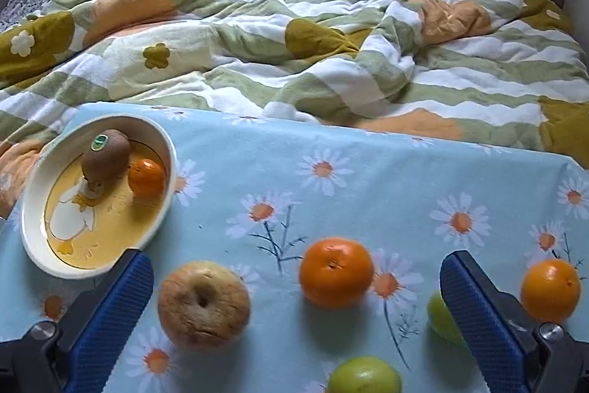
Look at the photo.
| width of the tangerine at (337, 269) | 0.06 m |
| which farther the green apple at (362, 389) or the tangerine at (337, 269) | the tangerine |
